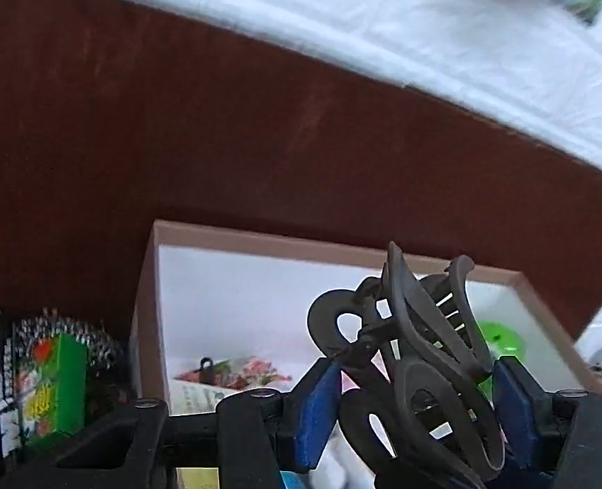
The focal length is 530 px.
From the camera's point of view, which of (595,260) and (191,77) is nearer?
(191,77)

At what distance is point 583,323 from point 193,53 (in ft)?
1.620

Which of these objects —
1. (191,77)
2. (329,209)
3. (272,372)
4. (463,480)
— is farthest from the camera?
(272,372)

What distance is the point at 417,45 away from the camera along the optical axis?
323mm

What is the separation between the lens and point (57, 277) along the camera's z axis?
0.312 metres

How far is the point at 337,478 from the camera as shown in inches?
10.05

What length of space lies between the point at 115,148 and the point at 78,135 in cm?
2.3

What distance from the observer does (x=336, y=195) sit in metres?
0.336

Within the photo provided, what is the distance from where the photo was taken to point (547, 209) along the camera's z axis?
0.401 metres

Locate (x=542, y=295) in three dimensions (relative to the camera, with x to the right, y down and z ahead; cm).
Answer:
(22.9, 5.0, 46.9)

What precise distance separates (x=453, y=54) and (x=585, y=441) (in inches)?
12.32

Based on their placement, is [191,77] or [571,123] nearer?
[191,77]

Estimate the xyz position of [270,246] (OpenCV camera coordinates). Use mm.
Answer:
(-19, 1, 332)

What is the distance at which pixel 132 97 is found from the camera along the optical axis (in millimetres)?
264

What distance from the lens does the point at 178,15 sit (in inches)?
9.67

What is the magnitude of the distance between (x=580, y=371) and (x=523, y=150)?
0.564ft

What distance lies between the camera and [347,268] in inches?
14.15

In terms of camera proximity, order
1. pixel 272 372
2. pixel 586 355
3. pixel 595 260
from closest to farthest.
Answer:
pixel 272 372, pixel 595 260, pixel 586 355

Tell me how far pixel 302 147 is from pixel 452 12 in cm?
13.4

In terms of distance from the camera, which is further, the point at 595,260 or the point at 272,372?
the point at 595,260

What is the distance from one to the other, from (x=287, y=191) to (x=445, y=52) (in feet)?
0.468

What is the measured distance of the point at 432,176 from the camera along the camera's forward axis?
349 millimetres

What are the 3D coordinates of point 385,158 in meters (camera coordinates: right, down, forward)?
(0.053, -0.054, 0.329)
